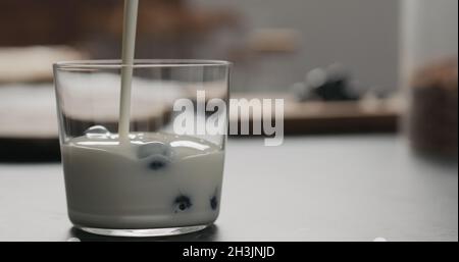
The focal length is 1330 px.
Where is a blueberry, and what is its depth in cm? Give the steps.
Pixel: (155, 155)
Opposite edges: (138, 150), (170, 159)
Apparent size = √((170 − 138)² + (159 − 150)²) = 33 px
Actual size ≈ 1.6 cm
Depth = focal length × actual size / apparent size = 1330 × 1.6 / 33 = 64.5 cm
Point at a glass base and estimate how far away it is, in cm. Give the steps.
Pixel: (144, 231)
Opposite edges: (79, 228), (208, 225)
Apparent size = √((208 − 79)² + (228 − 225)²) = 129 px
Actual size ≈ 6.1 cm
Depth = focal length × actual size / apparent size = 1330 × 6.1 / 129 = 62.9 cm
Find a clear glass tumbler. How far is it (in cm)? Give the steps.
Pixel: (150, 150)
Opposite edges: (138, 236), (146, 60)
Apparent size = √((146 − 138)² + (236 − 60)²) = 176 px
Actual size ≈ 8.4 cm
Depth = focal length × actual size / apparent size = 1330 × 8.4 / 176 = 63.5 cm
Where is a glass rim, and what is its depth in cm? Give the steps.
Pixel: (139, 63)
Opposite edges: (53, 65), (231, 63)
Apparent size = √((231 − 53)² + (65 − 63)²) = 178 px
Actual size ≈ 8.7 cm
Depth = focal length × actual size / apparent size = 1330 × 8.7 / 178 = 65.0 cm
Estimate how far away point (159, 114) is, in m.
0.643
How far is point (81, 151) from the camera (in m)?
0.629
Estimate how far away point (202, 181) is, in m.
0.635
